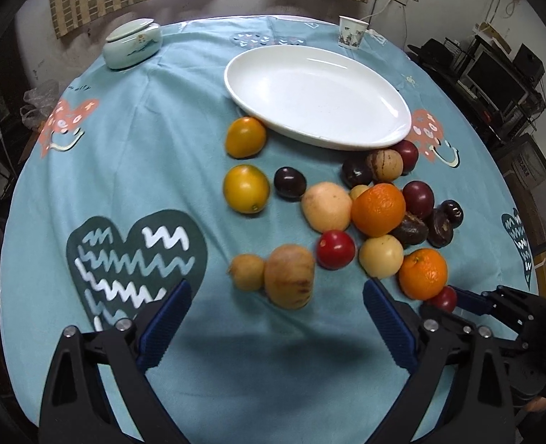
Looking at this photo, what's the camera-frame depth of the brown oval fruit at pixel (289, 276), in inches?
About 5.0 inches
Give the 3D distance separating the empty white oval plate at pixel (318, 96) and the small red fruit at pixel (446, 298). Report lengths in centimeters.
About 28.2 centimeters
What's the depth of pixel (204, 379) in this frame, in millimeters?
About 125 millimeters
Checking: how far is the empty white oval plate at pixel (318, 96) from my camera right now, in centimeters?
About 26.1 centimeters
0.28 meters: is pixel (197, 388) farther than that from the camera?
No
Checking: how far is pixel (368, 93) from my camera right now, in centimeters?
About 28.0 centimeters
